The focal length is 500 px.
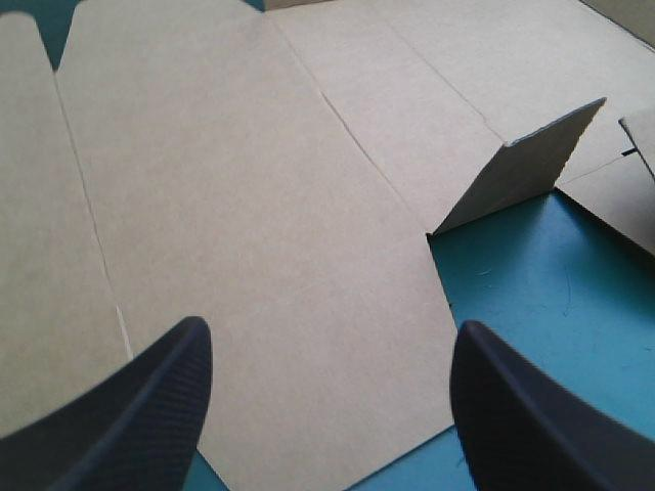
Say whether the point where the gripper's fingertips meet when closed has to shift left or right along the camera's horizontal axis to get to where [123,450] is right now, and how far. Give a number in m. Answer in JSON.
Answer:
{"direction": "left", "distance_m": 0.031}

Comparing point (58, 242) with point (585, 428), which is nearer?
point (585, 428)

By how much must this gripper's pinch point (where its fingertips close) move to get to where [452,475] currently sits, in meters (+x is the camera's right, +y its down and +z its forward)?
(0.057, 0.085, 0.114)

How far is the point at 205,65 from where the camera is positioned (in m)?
0.43

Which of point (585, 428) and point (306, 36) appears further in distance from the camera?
point (306, 36)

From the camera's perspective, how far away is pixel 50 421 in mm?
75

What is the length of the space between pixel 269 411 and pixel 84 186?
0.21 metres

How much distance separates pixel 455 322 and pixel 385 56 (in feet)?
0.81

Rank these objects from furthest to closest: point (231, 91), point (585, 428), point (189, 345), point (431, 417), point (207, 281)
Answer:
point (231, 91), point (207, 281), point (431, 417), point (189, 345), point (585, 428)

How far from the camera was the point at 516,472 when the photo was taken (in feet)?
0.28

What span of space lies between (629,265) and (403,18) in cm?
28.8

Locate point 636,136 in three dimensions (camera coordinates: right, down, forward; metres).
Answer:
(0.167, -0.046, 0.275)

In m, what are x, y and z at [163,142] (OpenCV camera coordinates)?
(-0.120, -0.059, 0.375)

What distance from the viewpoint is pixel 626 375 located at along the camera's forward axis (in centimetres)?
26.3

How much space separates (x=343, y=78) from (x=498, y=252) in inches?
7.68

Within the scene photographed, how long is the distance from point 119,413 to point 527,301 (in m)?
0.26

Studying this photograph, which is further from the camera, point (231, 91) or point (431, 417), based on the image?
point (231, 91)

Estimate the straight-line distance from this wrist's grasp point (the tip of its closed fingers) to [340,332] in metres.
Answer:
0.16

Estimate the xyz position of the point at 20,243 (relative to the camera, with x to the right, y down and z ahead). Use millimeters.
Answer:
(-193, 14, 323)

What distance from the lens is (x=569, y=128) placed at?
0.865 ft

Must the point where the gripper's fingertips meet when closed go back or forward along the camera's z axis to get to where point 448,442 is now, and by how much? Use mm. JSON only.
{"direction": "forward", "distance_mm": 123}

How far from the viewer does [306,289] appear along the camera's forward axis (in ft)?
0.98

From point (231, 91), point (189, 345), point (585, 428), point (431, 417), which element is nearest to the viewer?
point (585, 428)

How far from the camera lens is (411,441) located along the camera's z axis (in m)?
0.25

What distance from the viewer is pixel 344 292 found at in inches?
11.66

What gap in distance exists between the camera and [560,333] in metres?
0.28

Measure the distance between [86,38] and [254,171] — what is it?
0.753 ft
